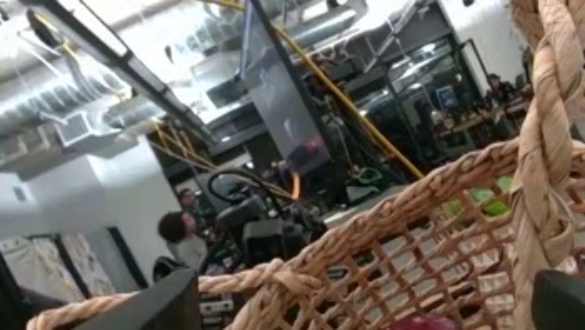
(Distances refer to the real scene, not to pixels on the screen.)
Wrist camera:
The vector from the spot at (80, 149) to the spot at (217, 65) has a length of 1.56 metres.
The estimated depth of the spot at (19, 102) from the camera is 4.77 metres.
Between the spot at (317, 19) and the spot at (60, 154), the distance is 2.83 metres.
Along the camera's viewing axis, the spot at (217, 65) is 5.63 metres out.
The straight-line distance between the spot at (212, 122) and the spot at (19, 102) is 1.70 metres.
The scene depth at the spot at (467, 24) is 5.52 metres.
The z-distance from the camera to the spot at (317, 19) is 5.62 metres.
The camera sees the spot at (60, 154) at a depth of 5.27 metres.
